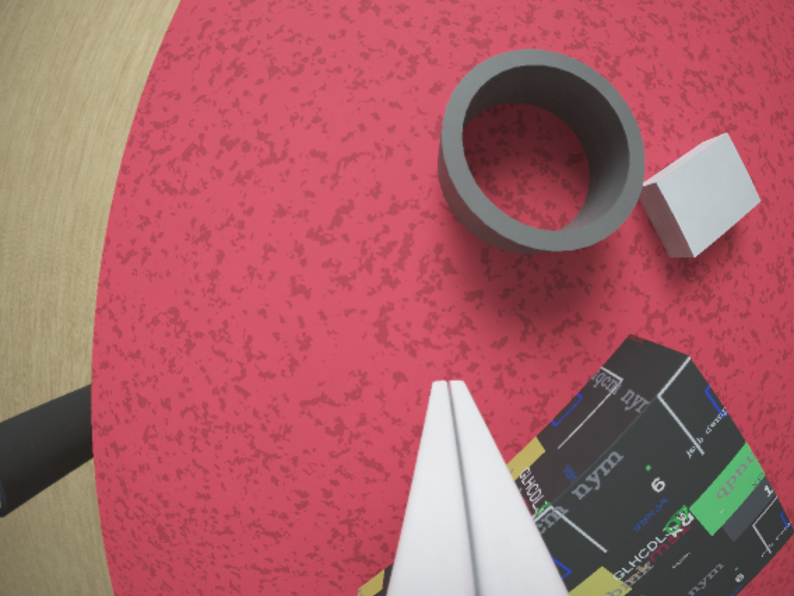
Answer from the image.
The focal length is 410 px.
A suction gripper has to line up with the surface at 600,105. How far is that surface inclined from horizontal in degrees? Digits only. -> 89
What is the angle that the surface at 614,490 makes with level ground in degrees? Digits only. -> 0
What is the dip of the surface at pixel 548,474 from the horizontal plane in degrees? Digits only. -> 90
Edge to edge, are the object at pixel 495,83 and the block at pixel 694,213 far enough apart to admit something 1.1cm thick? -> Yes.
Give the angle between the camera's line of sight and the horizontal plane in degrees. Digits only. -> 84
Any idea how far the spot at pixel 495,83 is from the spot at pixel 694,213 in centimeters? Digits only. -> 12.4
